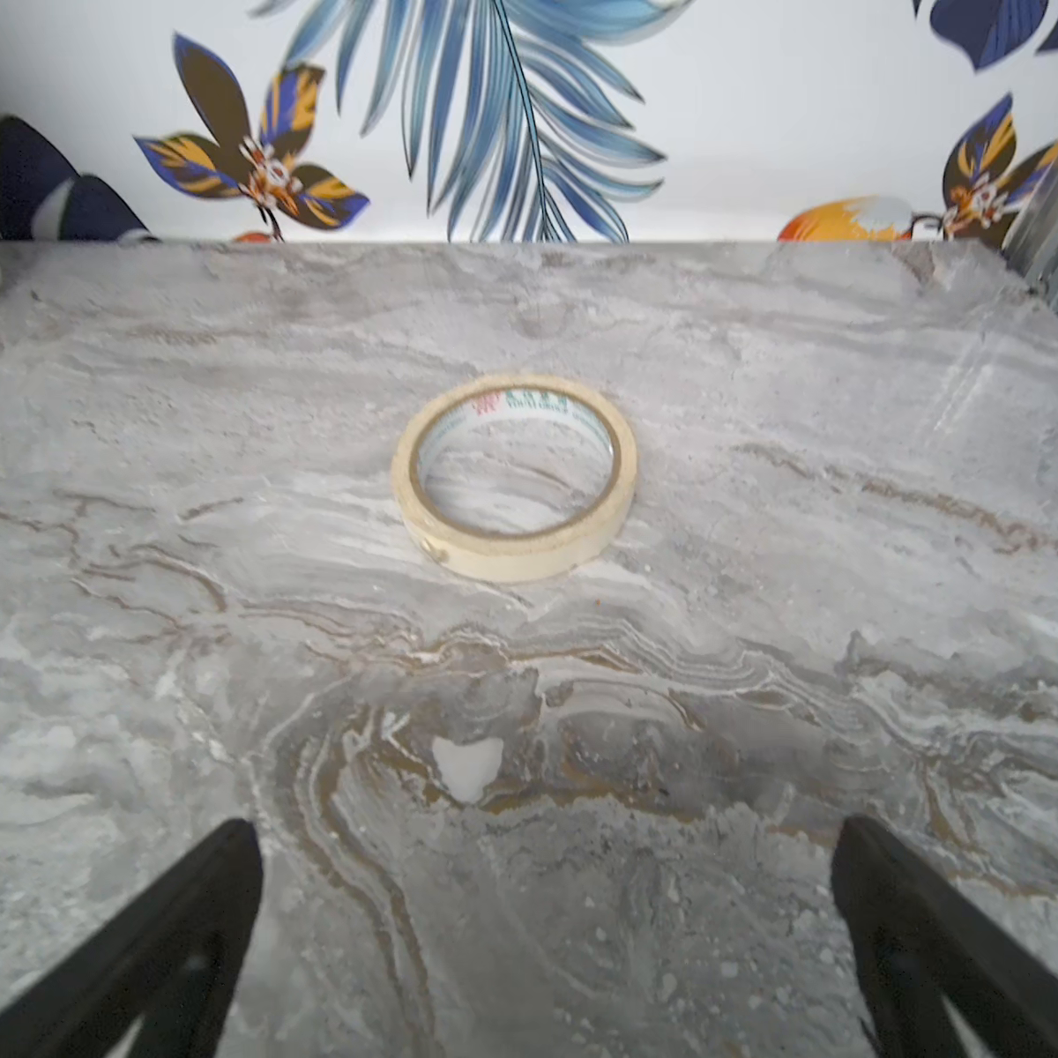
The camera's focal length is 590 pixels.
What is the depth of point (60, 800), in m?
0.170
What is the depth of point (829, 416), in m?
0.275
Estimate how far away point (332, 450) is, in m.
0.260
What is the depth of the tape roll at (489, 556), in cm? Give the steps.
Physical size: about 9.4 cm
Opposite edges: (391, 478), (637, 478)
Apparent size = 637 - 391 = 246 px
Distance = focal length * physical size / apparent size = 590 * 9.4 / 246 = 22.5 cm
